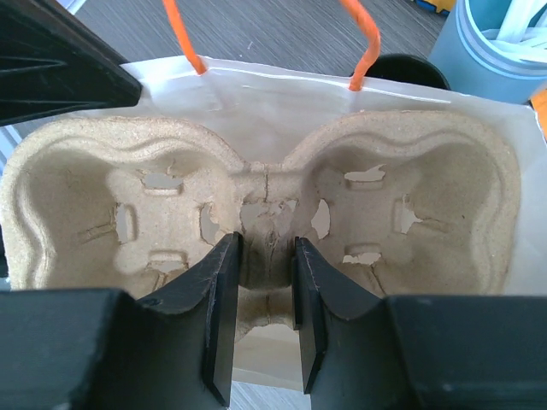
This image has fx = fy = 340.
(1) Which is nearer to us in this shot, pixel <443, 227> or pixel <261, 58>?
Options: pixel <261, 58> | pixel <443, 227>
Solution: pixel <443, 227>
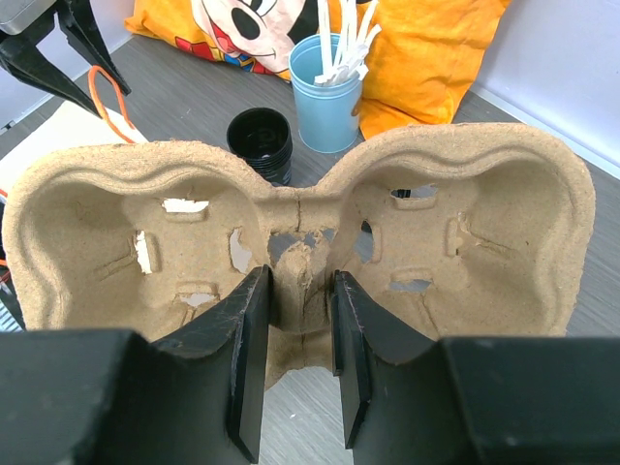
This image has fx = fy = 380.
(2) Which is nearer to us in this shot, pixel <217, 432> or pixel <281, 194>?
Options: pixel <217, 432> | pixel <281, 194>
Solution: pixel <217, 432>
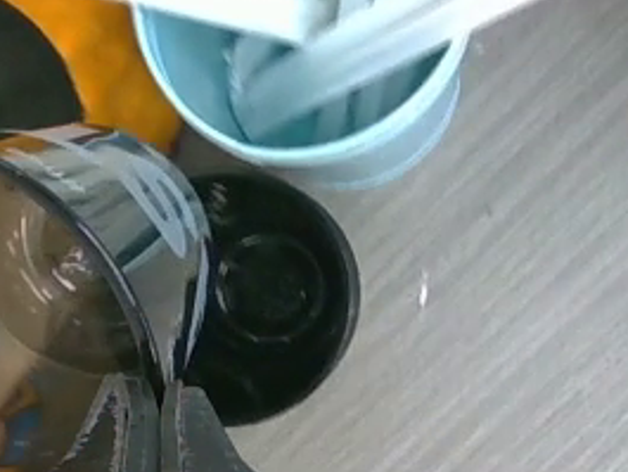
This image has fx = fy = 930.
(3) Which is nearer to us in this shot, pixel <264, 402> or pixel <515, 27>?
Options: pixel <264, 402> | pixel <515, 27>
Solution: pixel <264, 402>
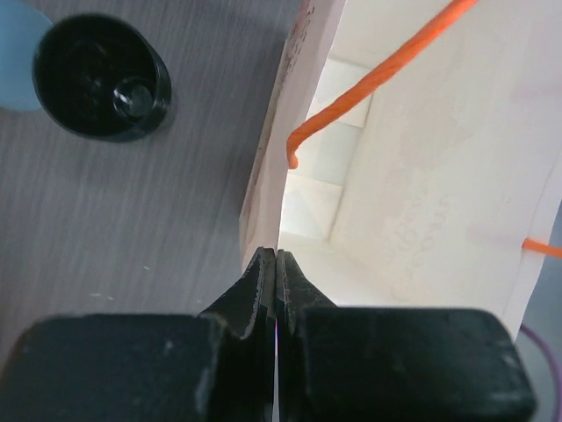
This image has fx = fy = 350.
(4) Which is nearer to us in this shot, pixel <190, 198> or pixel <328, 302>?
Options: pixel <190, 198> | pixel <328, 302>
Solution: pixel <328, 302>
